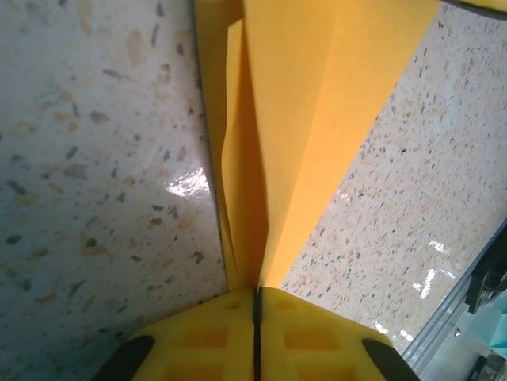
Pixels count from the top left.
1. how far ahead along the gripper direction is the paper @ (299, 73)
0.6 centimeters
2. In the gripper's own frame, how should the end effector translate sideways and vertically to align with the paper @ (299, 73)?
right: 0.9 centimeters / up: 6.5 centimeters
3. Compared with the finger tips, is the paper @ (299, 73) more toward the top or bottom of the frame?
top
